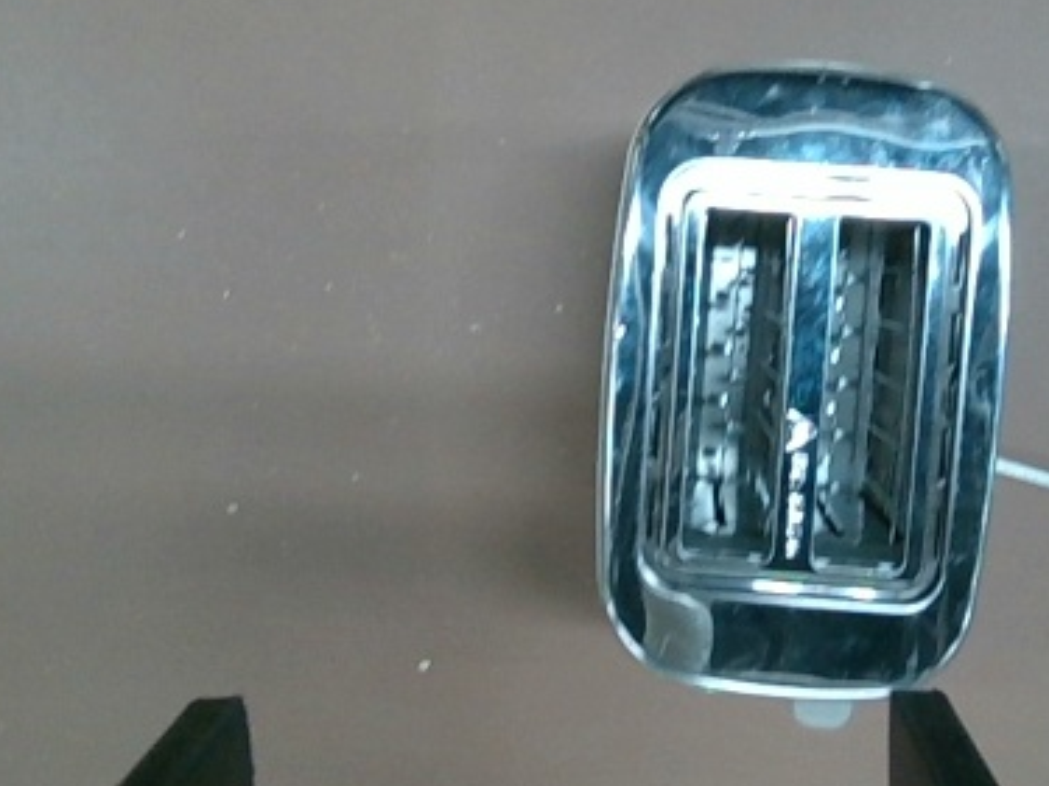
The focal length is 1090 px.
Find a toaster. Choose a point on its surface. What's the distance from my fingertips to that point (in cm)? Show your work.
Where the fingertips would meet: pixel (570, 711), depth ~ 16.4 cm
Toaster: pixel (809, 376), depth ~ 41.8 cm
Forward = object depth - fingertip depth = 41.8 - 16.4 = 25.4 cm
Right of the fingertips ~ 7.5 cm
Down from the fingertips ~ -3.7 cm
Total distance = sqrt(forward**2 + right**2 + down**2) = sqrt(25.4**2 + 7.5**2 + (-3.7)**2) = 26.7 cm
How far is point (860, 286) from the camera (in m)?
0.50
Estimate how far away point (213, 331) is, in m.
0.61
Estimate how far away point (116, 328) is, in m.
0.62
